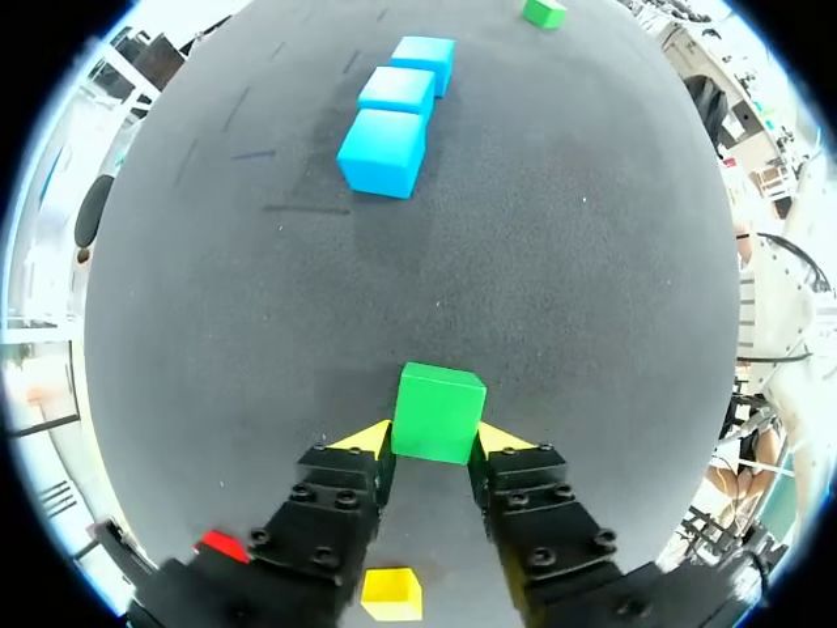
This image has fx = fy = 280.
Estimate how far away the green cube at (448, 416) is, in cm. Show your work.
Actual span ~ 3.0 cm
Opposite edges: (395, 407), (479, 422)
Apparent span = sqrt((479 - 395)**2 + (422 - 407)**2) = 85 px
Depth = focal length * actual span / apparent span = 280 * 3.0 / 85 = 9.9 cm
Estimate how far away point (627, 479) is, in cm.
12.6
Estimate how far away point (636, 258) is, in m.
0.127
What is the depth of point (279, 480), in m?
0.115
